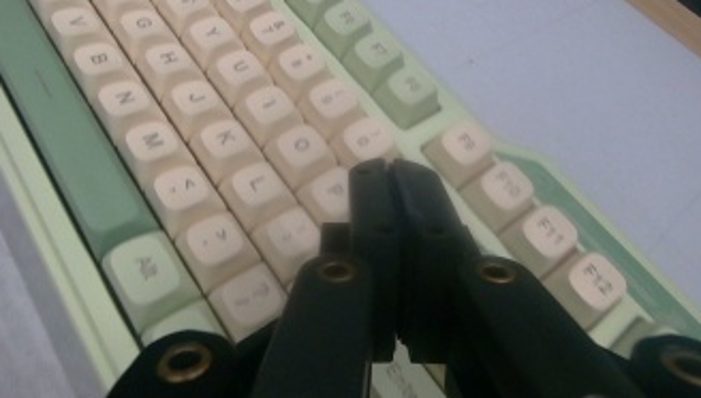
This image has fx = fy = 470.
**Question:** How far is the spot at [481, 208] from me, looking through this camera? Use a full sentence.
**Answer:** The picture puts the spot at [481, 208] at a depth of 0.147 metres.

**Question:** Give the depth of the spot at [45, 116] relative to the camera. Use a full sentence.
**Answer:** The spot at [45, 116] has a depth from the camera of 0.135 metres.

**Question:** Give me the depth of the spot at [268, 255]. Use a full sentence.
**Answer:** From the lens, the spot at [268, 255] is about 0.130 metres away.

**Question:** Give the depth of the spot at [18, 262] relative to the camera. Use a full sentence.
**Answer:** The spot at [18, 262] has a depth from the camera of 0.140 metres.

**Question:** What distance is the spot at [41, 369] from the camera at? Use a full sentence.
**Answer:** The z-distance from the camera to the spot at [41, 369] is 0.128 metres.

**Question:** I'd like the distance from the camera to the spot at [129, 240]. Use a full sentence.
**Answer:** In camera coordinates, the spot at [129, 240] has a depth of 0.125 metres.

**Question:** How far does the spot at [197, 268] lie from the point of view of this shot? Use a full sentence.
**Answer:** The spot at [197, 268] appears at a camera distance of 0.123 metres.

